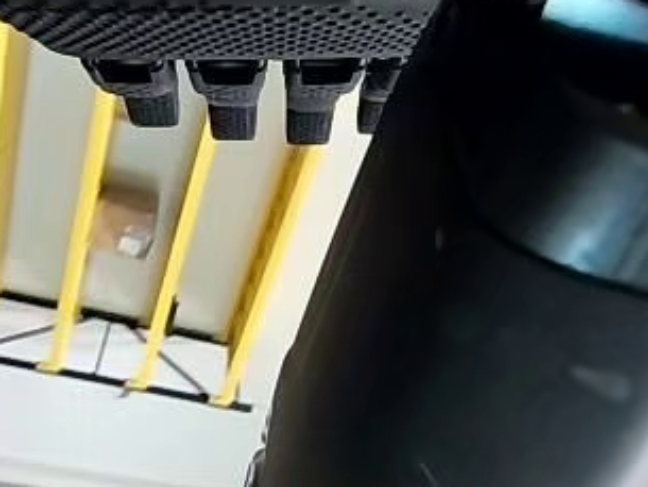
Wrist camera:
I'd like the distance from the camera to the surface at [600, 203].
It's roughly 5.1 cm from the lens.
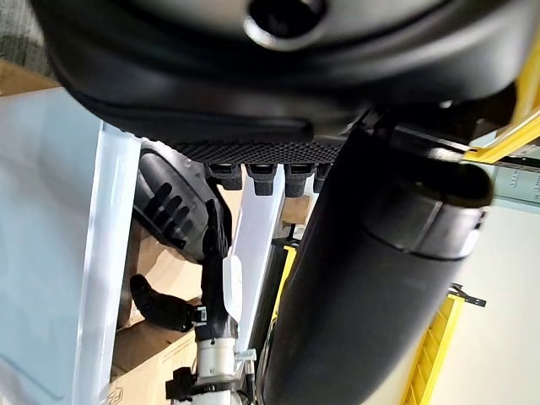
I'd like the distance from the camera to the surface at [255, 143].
It's roughly 6.9 cm from the lens.
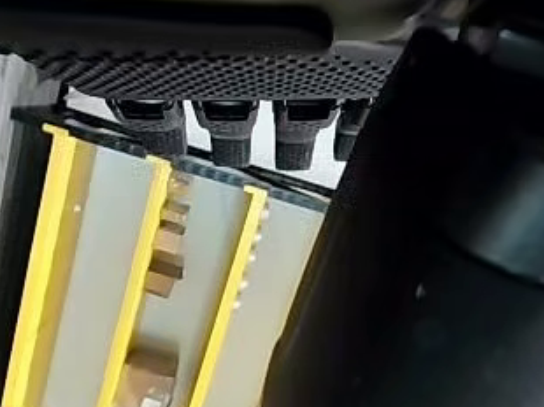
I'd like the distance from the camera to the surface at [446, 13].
It's roughly 5.4 cm from the lens.
